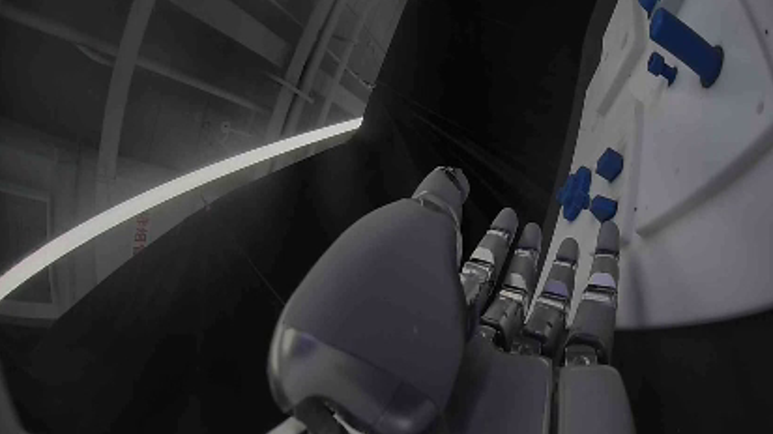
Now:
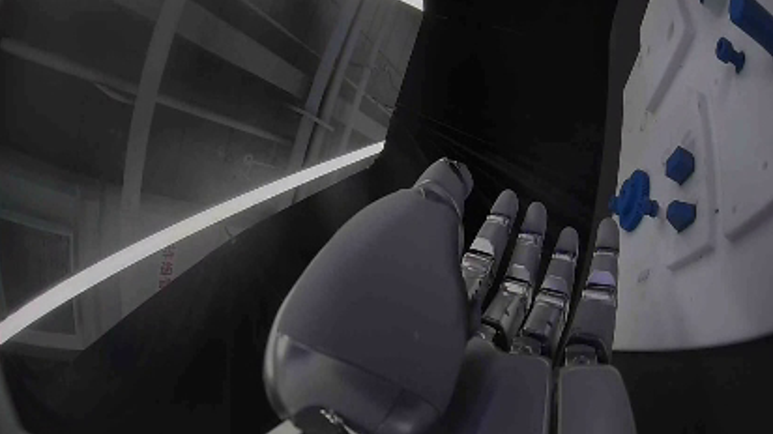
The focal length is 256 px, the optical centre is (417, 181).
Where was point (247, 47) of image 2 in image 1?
[231, 13]
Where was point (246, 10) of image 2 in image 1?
out of view
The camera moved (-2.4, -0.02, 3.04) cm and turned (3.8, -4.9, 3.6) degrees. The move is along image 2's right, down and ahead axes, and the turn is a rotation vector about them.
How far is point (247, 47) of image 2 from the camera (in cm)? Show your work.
In image 1: (231, 13)
Lens distortion: too large to triangulate
Estimated depth: about 198.8 cm
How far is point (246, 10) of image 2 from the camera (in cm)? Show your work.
In image 1: out of view, so can't triangulate
Estimated depth: about 191.6 cm
